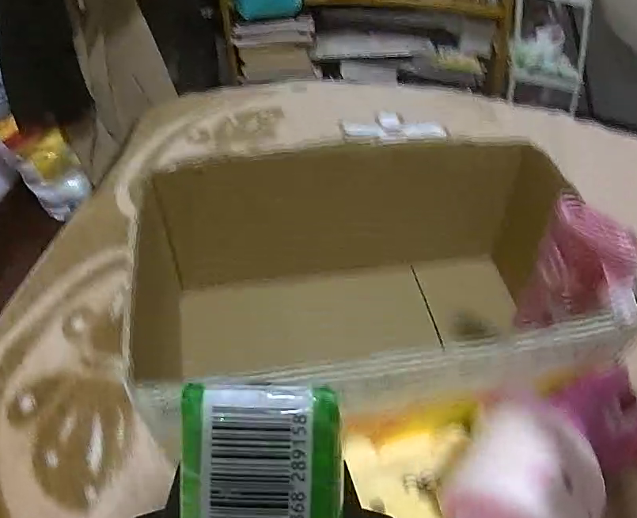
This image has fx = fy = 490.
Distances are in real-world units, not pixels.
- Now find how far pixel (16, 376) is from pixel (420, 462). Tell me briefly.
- Straight line: 28.4 cm.
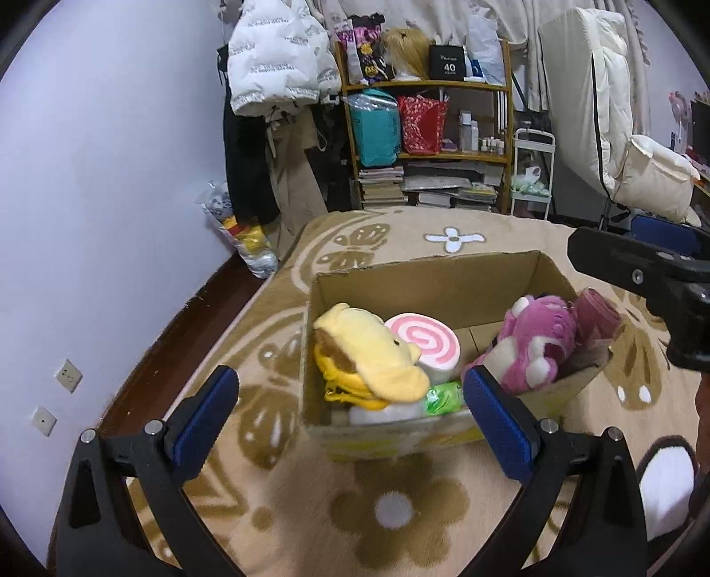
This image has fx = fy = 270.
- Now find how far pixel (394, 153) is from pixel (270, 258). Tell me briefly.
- Straight line: 70.8 cm.
